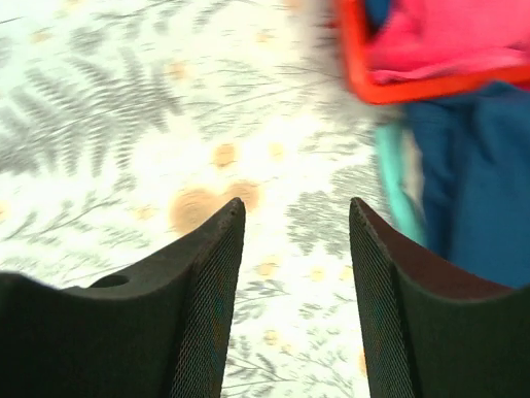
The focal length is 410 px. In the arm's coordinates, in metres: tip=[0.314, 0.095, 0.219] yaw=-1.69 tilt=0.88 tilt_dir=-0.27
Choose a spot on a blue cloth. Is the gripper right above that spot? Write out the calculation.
Blue cloth: pixel (527, 168)
Where the gripper would land: (256, 175)
Gap right in the picture ≈ 0.186 m
Gap up in the picture ≈ 0.010 m
Picture right, in the arm's axes = (cos(yaw), sin(yaw)) = (cos(-1.69), sin(-1.69)) = (-0.119, -0.993)
Picture up, in the arm's axes = (-sin(yaw), cos(yaw)) = (0.993, -0.119)
Move = gap right * picture right + gap up * picture up = 0.186 * (-0.119, -0.993) + 0.010 * (0.993, -0.119) = (-0.012, -0.186) m
Target = tip + move = (0.314, 0.095) + (-0.012, -0.186) = (0.302, -0.091) m
Distance to move = sqrt((-0.012)^2 + (-0.186)^2) = 0.186 m
Lined up (within 0.02 m)? 0.186 >= 0.02, so no
